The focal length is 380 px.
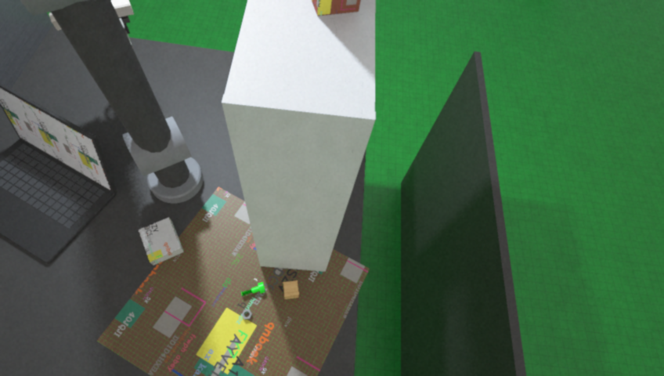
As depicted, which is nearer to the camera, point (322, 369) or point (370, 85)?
point (370, 85)

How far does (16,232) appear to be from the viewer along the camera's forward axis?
33.43 inches

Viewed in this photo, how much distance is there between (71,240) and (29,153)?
0.903 ft

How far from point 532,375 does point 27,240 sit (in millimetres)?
1741

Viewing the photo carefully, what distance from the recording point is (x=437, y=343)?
1120 millimetres

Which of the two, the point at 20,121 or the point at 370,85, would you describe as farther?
the point at 20,121

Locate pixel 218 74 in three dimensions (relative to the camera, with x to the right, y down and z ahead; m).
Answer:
(-0.346, -0.346, 1.140)

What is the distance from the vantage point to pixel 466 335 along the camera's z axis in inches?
36.93

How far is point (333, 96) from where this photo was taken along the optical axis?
39.0 cm

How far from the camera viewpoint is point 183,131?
103.2cm

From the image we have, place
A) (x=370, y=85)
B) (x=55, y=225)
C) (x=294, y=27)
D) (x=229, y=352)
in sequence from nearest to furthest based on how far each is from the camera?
(x=370, y=85) → (x=294, y=27) → (x=229, y=352) → (x=55, y=225)

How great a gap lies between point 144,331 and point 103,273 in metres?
0.166

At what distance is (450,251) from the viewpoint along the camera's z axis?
110.8cm

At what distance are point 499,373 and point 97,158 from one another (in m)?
0.970

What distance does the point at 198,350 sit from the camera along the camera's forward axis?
2.580ft

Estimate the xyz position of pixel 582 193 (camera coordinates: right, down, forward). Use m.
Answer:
(1.292, 0.026, 1.932)

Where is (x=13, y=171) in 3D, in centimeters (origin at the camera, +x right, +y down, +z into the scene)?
(-77.5, -3.9, 91.4)

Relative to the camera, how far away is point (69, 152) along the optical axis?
0.874m

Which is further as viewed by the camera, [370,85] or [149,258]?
[149,258]

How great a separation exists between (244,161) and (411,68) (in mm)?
1965

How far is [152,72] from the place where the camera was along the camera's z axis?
111.6cm

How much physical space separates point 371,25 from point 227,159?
2.160 ft

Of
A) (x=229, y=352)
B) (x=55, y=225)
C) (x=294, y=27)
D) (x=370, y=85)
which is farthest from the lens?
(x=55, y=225)
